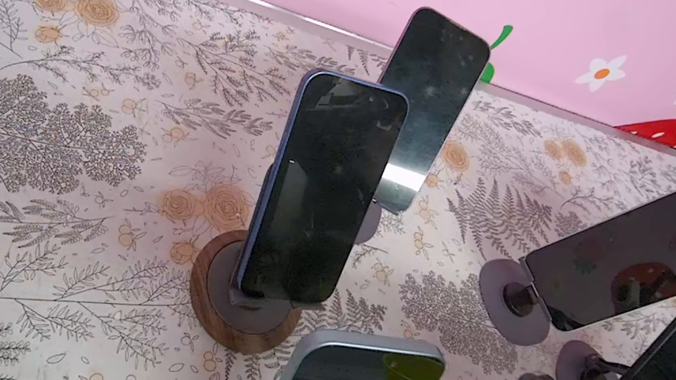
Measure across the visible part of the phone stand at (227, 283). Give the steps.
Real size ~ 9.0 cm
Edge pixels: (203, 247), (271, 349)
Size in the image = sqrt((271 - 203)**2 + (349 - 247)**2) = 123 px
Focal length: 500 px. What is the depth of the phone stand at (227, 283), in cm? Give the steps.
Distance from the camera = focal length * real size / size in the image = 500 * 9.0 / 123 = 36.6 cm
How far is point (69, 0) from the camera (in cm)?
46.7
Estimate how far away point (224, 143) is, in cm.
45.9
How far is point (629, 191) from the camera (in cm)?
67.2
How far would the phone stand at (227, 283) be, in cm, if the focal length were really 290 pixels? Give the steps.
Distance from the camera = focal length * real size / size in the image = 290 * 9.0 / 123 = 21.2 cm
